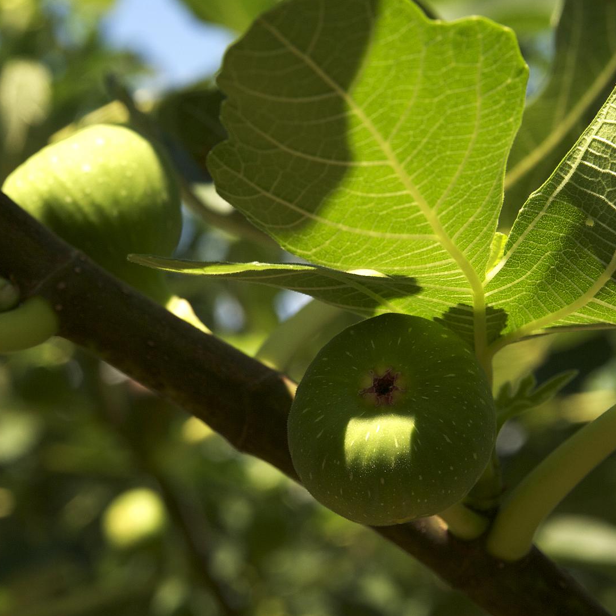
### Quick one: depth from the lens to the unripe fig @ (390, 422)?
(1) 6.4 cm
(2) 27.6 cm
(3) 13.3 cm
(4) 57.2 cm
2

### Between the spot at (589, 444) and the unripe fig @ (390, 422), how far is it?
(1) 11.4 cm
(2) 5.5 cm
2

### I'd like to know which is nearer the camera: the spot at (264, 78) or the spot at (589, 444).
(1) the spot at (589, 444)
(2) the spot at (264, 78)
2

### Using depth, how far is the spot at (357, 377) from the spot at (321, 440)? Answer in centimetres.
1.4 cm

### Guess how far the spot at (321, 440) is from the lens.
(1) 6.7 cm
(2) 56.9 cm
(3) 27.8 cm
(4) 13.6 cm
3

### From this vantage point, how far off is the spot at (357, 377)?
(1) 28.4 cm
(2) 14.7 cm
1

